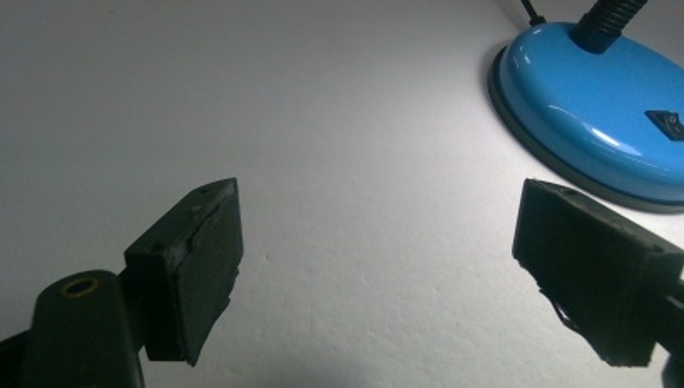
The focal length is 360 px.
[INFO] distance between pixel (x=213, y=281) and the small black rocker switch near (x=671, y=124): 9.3 in
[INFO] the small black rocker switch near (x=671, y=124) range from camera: 7.5 in
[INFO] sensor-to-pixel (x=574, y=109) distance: 7.3 in
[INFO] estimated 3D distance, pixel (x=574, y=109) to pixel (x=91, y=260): 8.8 in
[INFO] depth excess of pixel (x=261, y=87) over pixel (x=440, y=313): 2.1 in
